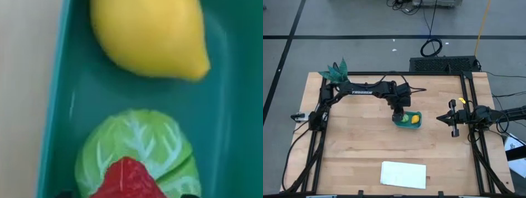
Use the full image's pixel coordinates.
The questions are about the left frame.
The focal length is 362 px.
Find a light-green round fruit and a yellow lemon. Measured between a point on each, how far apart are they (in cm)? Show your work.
Light-green round fruit: pixel (140, 148), depth ~ 12.5 cm
Yellow lemon: pixel (147, 19), depth ~ 13.3 cm
Difference across the image ~ 4.7 cm
Depth difference = 13.3 - 12.5 = 0.8 cm
Total distance = sqrt(difference across the image**2 + depth difference**2) = sqrt(4.7**2 + 0.8**2) = 4.8 cm
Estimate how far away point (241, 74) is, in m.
0.178
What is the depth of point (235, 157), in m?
0.175
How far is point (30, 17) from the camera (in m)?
0.162
